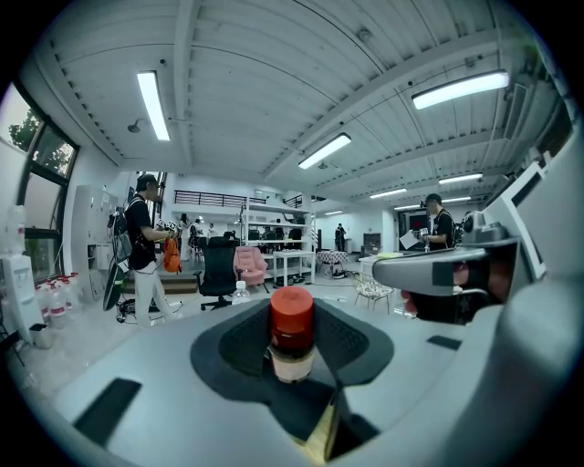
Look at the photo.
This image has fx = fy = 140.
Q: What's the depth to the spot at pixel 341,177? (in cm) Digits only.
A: 378.4
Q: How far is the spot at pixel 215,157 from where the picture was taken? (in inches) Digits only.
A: 105.7
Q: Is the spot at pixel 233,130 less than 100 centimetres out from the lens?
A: Nope
